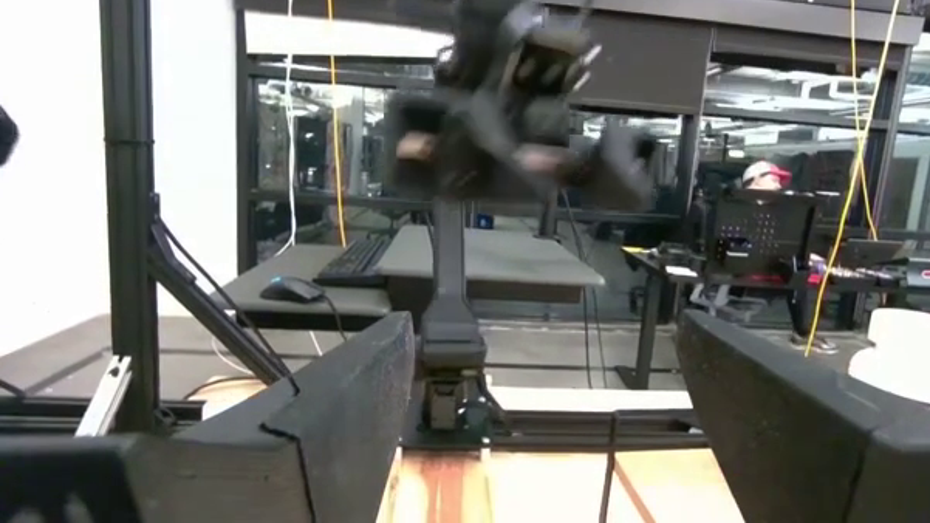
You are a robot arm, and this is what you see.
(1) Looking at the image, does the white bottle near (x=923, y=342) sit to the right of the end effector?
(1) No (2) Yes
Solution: (2) Yes
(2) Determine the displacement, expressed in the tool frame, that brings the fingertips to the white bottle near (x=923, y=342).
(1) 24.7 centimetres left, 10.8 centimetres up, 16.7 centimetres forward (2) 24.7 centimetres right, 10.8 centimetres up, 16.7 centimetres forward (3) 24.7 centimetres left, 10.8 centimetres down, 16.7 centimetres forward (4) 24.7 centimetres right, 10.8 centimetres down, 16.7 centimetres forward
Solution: (4) 24.7 centimetres right, 10.8 centimetres down, 16.7 centimetres forward
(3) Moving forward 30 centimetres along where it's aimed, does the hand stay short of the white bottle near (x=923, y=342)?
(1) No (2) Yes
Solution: (1) No
